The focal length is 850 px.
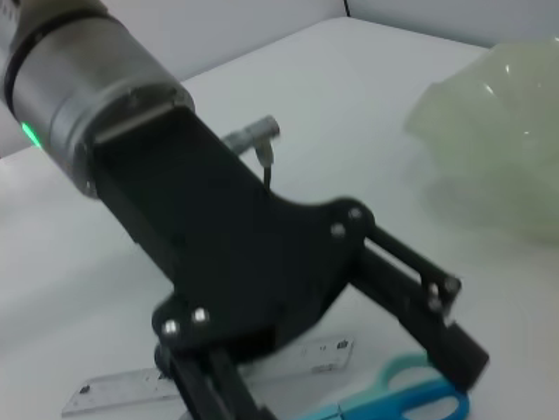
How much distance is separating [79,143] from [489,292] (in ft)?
0.73

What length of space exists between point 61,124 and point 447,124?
0.885 ft

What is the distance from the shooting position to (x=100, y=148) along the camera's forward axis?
0.32m

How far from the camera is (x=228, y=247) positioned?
29.3 cm

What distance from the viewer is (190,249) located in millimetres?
293

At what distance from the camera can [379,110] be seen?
680mm

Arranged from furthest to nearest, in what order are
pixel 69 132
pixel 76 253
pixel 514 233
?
1. pixel 76 253
2. pixel 514 233
3. pixel 69 132

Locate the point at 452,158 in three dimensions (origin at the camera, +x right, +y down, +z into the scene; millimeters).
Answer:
(99, -30, 488)

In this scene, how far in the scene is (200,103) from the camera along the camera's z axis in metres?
0.81

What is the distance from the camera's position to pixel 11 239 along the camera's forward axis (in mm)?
653

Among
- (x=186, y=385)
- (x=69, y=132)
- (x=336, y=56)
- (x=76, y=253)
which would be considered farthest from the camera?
(x=336, y=56)

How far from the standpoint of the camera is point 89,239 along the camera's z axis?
616 millimetres

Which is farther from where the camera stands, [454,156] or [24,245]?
[24,245]

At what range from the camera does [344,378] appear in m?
0.40

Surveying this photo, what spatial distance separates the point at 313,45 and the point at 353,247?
0.60m

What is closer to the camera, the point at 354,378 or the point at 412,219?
the point at 354,378

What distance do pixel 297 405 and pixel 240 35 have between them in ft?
1.91

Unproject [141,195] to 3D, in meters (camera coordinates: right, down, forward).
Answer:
(-0.050, -0.005, 0.306)

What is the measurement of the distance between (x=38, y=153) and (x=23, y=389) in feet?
1.26

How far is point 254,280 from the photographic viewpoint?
286mm

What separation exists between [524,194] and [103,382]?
239mm

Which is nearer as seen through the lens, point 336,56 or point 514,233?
point 514,233

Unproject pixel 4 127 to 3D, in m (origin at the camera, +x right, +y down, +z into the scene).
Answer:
(-0.265, -0.080, 0.835)
